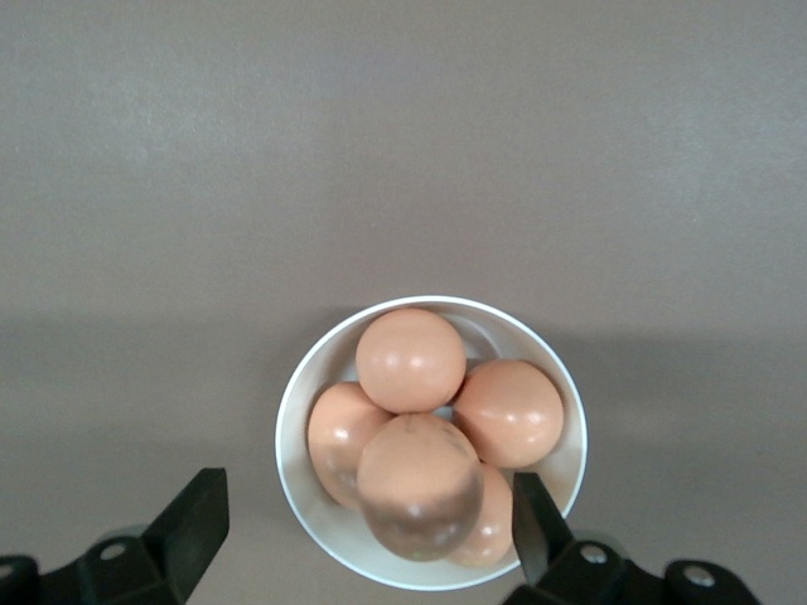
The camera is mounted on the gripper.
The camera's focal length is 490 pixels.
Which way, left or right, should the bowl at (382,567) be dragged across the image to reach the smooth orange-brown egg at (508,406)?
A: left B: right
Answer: B: right
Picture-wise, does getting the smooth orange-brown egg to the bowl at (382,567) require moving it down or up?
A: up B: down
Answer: B: down
